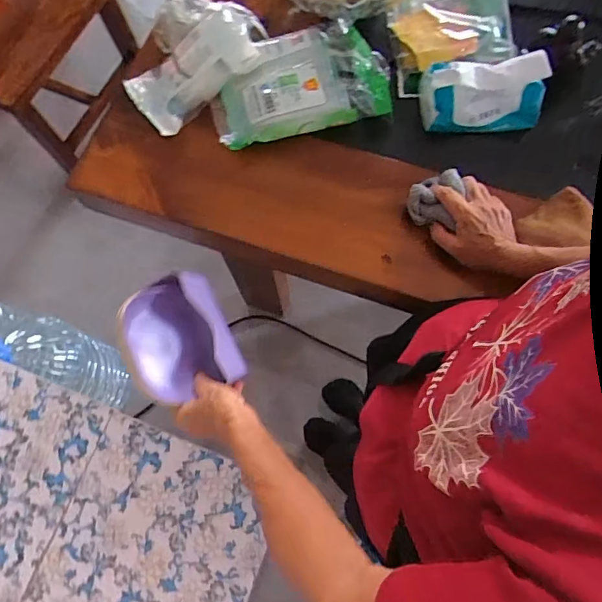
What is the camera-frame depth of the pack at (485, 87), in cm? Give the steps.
Opposite edges: (419, 92), (551, 75)
Physical size across the line of sight ~ 18.7 cm
Size in pixels = sqrt((551 - 419)**2 + (92 - 75)**2) = 133 px
Focal length ~ 480 px
Depth = focal length * physical size / size in pixels = 480 * 18.7 / 133 = 67.5 cm
